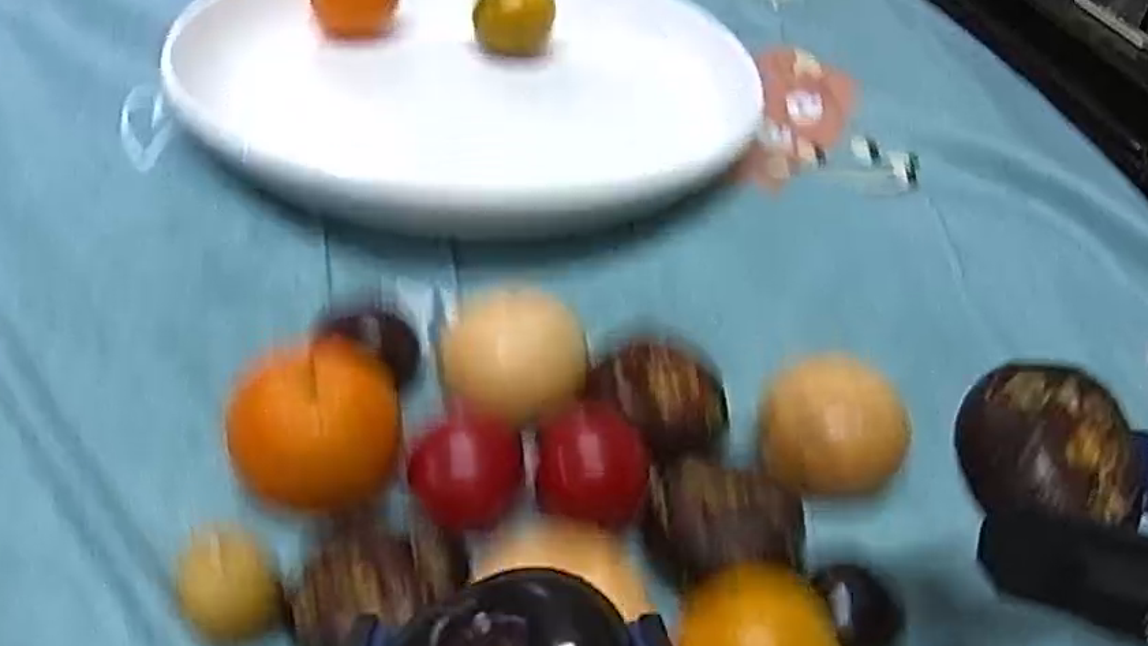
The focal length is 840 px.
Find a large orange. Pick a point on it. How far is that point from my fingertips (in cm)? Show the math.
Where the fingertips would meet: pixel (501, 640), depth ≈ 13.1 cm
Large orange: pixel (314, 430), depth ≈ 19.4 cm
Forward = object depth - fingertip depth = 19.4 - 13.1 = 6.3 cm
Right of the fingertips ≈ -4.4 cm
Down from the fingertips ≈ -3.3 cm
Distance = √(forward² + right² + down²) = √(6.3² + (-4.4)² + (-3.3)²) = 8.4 cm
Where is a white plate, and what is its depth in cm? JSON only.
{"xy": [464, 157], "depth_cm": 31.4}
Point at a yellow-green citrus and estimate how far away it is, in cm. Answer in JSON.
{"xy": [512, 17], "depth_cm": 35.3}
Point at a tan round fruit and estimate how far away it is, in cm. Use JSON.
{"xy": [833, 424], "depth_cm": 21.6}
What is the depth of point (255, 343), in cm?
24.8
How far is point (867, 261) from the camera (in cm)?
29.8
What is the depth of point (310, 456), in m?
0.20
